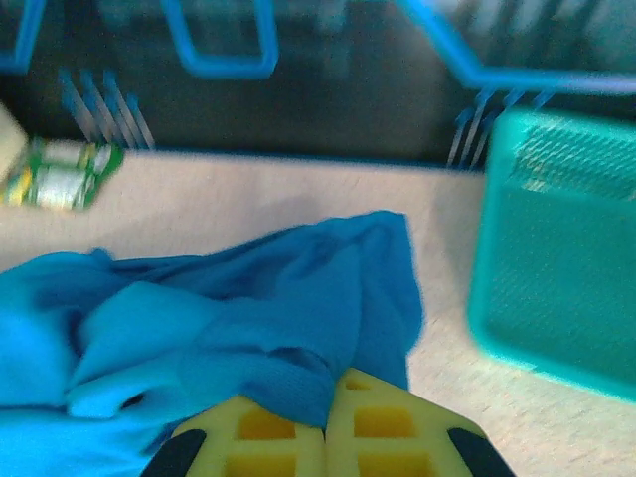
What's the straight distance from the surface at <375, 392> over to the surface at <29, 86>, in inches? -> approx 29.4 inches
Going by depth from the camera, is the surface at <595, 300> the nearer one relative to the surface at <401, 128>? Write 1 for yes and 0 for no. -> 1
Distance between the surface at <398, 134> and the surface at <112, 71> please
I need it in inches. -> My estimate is 16.8 inches.
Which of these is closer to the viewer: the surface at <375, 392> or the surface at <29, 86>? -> The surface at <375, 392> sits closer.
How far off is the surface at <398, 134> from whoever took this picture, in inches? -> Depth: 23.0 inches.
